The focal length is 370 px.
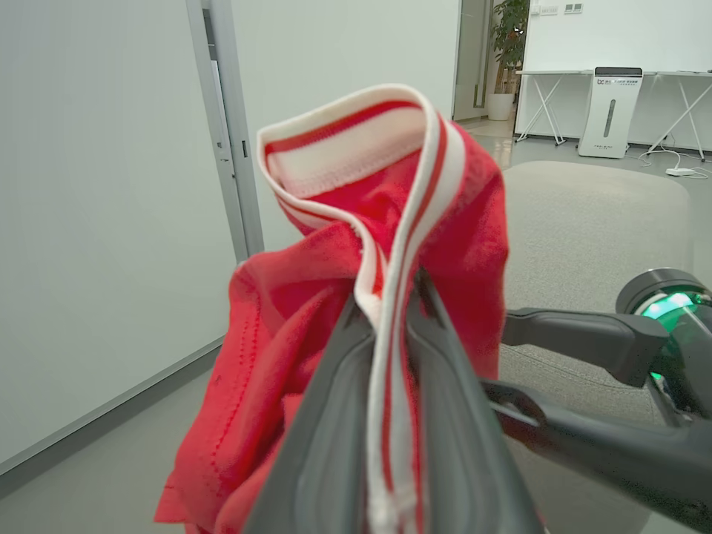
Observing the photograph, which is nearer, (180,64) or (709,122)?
(180,64)

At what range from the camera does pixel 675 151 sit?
280.0 centimetres

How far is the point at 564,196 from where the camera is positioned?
789 mm

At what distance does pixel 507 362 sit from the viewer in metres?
0.408

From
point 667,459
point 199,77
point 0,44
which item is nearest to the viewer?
point 667,459

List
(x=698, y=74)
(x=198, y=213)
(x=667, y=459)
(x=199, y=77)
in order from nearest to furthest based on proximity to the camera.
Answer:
(x=667, y=459) < (x=199, y=77) < (x=198, y=213) < (x=698, y=74)

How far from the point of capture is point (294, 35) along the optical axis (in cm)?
78.7

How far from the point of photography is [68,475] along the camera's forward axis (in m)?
0.648

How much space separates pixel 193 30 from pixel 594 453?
0.800 m

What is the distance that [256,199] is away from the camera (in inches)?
32.85

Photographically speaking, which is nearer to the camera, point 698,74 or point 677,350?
point 677,350

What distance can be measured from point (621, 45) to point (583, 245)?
340.4 centimetres

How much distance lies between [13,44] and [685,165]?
3631mm

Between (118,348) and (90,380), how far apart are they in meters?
0.067

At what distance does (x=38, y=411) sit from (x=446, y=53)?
1465mm

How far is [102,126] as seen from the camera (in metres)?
0.578

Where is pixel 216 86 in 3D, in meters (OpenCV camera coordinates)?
(-0.266, -0.348, 0.701)

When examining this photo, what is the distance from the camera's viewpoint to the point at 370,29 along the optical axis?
0.952 metres

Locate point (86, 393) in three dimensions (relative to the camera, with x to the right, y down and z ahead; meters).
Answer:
(-0.475, 0.223, 0.664)

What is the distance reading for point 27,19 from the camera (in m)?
0.471

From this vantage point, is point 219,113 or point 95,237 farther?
point 219,113

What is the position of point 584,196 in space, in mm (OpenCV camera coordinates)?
(516, -158, 778)

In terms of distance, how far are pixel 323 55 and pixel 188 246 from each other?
1.787 ft
